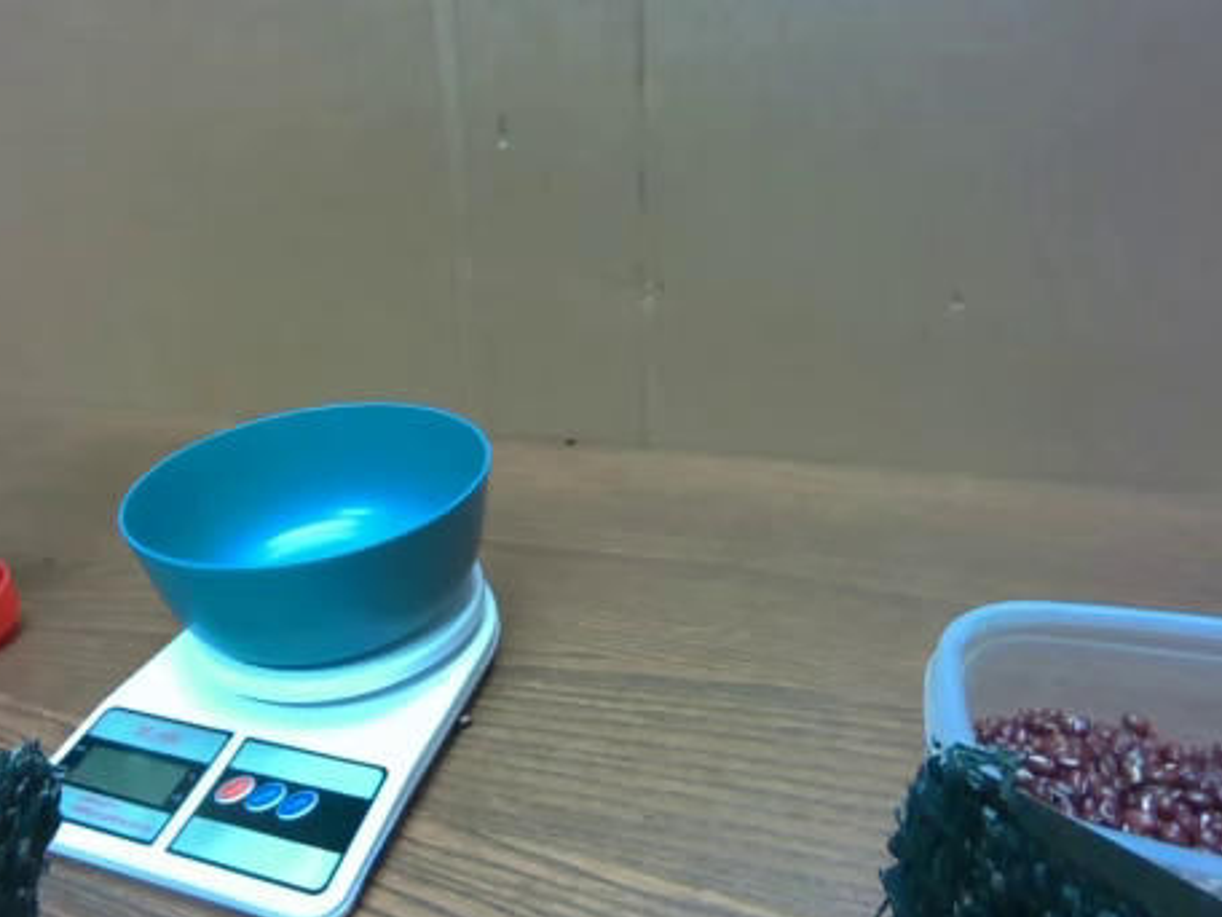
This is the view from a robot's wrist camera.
Is the bowl at 298,524 narrower than a width of 4 inches?
no

With respect to the image's vertical axis, is the bowl at 298,524 displaced down or up from the white scale at 245,768?
up

